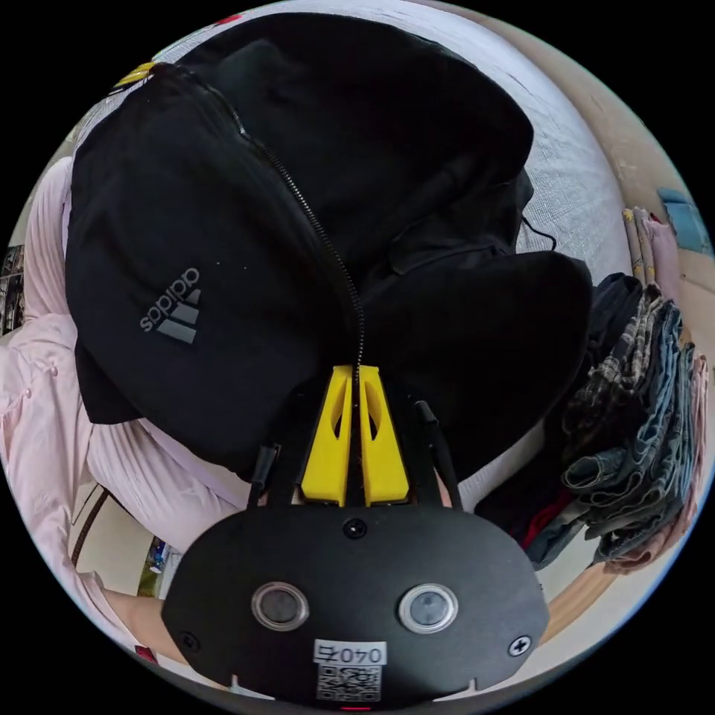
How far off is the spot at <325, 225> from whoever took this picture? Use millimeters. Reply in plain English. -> Its depth is about 139 mm.
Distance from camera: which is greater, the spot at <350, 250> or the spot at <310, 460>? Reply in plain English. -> The spot at <350, 250> is farther.
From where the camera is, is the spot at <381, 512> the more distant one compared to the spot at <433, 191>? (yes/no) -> No.
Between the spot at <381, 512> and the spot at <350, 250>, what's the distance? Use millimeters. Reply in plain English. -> The distance is about 163 mm.
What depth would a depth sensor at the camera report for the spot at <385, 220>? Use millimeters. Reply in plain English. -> Estimated at 143 mm.
